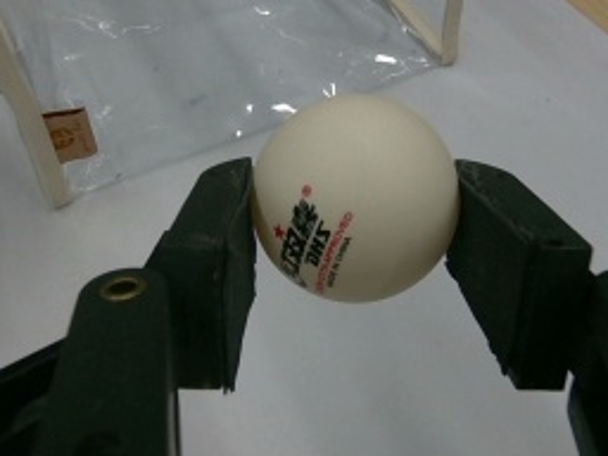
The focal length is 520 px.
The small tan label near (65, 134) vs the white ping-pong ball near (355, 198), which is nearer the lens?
The white ping-pong ball
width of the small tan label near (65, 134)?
0.6 inches
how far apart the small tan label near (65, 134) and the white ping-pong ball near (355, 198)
7.6 inches
